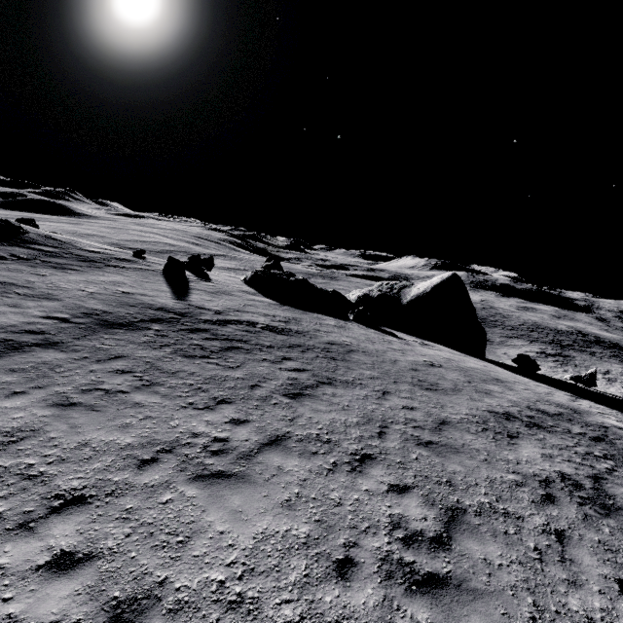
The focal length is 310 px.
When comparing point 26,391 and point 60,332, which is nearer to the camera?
point 26,391

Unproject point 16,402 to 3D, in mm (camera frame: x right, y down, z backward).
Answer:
(-6772, 2086, -7141)

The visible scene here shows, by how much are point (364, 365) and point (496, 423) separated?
5.25 meters

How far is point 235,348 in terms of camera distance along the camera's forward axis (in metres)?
12.7

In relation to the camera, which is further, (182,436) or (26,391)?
(26,391)

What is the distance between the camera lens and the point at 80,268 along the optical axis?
64.3 feet

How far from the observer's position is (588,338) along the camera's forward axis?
64.6m

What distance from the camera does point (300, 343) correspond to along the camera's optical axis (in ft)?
48.8

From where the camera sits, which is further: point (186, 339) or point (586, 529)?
point (186, 339)

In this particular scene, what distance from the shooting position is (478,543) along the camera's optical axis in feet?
19.1

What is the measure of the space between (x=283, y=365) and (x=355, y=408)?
3.41 m

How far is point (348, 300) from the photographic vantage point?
31016 mm

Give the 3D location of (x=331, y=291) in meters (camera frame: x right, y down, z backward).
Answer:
(1.87, -1.87, -29.22)

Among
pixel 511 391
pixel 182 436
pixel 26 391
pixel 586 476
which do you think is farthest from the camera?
pixel 511 391

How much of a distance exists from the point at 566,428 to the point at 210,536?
1305cm

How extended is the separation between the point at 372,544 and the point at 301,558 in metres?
1.31

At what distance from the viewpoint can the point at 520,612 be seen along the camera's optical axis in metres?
4.75

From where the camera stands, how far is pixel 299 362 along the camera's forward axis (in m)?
12.6

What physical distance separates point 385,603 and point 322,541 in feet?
3.97

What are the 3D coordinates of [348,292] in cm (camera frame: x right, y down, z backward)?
(759, -395, -6475)

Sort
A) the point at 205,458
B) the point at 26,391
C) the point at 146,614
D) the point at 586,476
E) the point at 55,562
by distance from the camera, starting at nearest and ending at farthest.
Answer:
the point at 146,614 → the point at 55,562 → the point at 205,458 → the point at 26,391 → the point at 586,476

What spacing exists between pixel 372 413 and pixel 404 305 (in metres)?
20.1

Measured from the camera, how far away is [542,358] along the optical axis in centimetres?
4816
